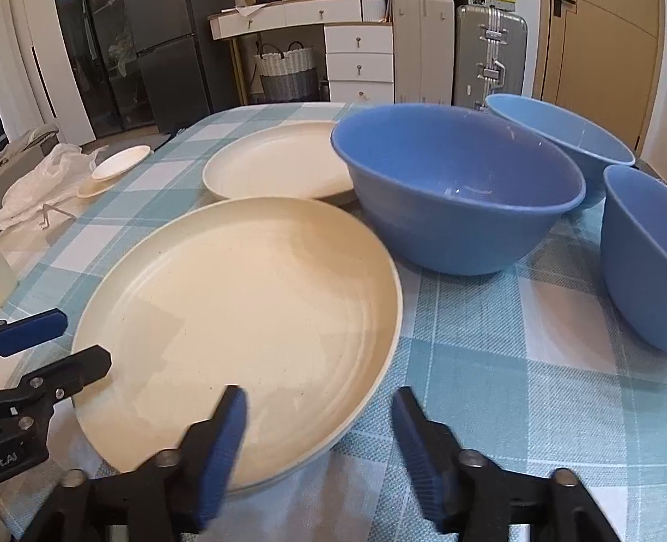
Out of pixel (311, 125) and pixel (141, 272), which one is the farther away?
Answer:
Pixel (311, 125)
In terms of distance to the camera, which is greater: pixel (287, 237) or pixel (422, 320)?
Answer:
Pixel (287, 237)
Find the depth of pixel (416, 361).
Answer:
0.187 meters
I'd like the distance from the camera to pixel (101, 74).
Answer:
2.038 meters
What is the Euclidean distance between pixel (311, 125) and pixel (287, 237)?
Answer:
0.253 meters
